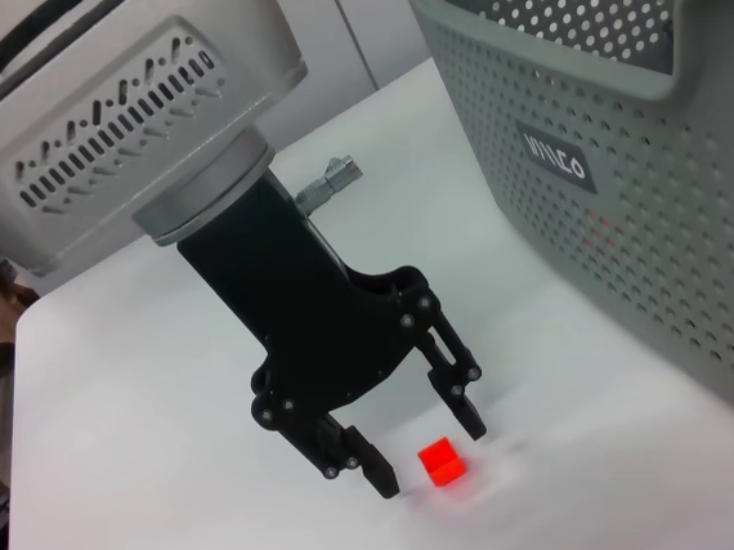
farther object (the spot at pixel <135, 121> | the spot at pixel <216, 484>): the spot at pixel <216, 484>
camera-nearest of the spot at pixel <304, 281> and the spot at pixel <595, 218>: the spot at pixel <304, 281>
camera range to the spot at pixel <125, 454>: 468 millimetres
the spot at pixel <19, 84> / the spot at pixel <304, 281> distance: 109 millimetres
